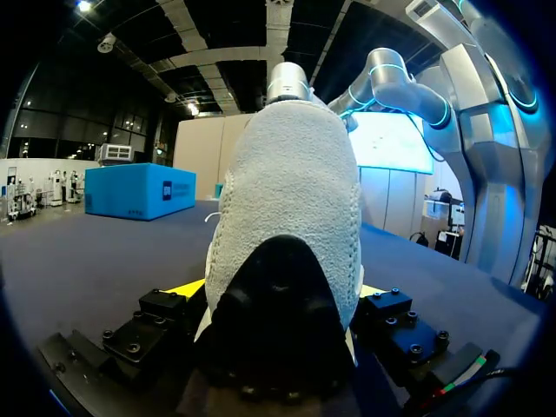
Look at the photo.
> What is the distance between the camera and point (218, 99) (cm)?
That's 476.6 cm.
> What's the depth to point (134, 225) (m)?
Maybe 0.319 m.
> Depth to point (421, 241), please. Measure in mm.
Roughly 1952 mm.
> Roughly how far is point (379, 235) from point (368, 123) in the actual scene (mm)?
roughly 1806 mm
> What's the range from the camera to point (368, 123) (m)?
1.676 m.
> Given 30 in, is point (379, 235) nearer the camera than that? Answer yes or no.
Yes
